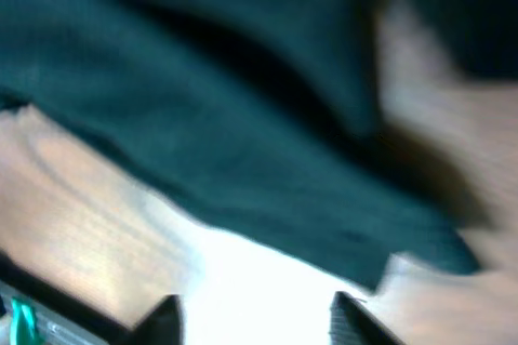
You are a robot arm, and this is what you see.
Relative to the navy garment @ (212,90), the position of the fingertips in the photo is lower.
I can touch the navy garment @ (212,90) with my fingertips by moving 19 millimeters to the left, 47 millimeters up and 92 millimeters forward.
